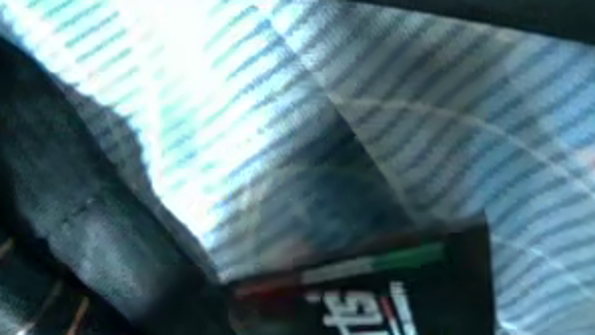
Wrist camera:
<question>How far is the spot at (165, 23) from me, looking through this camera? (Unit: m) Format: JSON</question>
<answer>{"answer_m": 0.100}</answer>
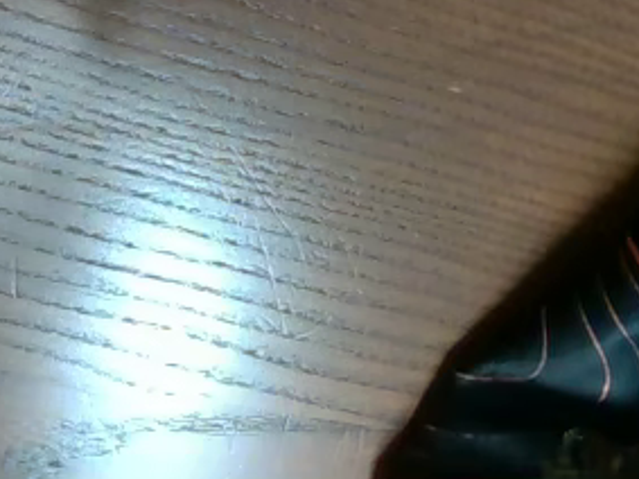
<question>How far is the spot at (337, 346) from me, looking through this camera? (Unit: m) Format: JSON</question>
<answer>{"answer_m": 0.193}</answer>
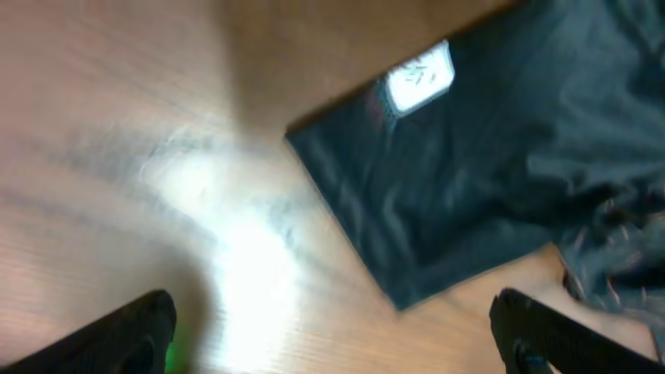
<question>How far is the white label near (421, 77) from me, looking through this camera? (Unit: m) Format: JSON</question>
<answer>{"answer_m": 0.186}</answer>
